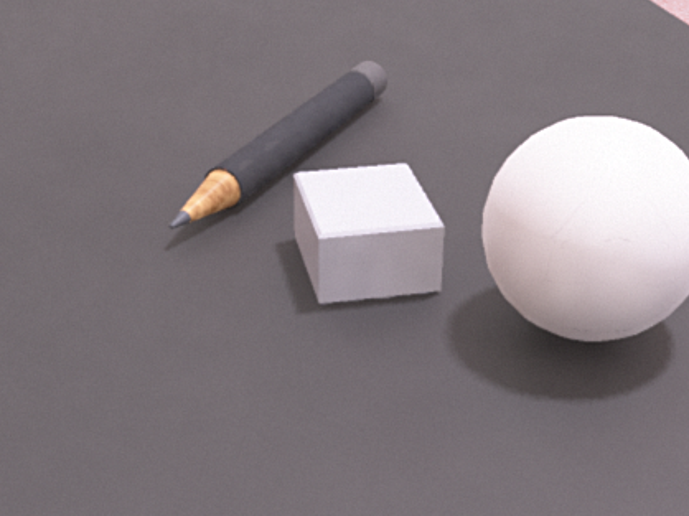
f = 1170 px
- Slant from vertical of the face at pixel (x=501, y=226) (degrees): 13
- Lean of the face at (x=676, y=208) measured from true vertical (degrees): 33
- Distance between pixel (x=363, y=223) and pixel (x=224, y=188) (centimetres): 4.7
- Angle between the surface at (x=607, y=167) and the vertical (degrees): 57
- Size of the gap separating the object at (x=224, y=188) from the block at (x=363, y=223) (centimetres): 1.8
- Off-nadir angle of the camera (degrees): 61
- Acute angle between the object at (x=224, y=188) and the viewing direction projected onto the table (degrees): 26
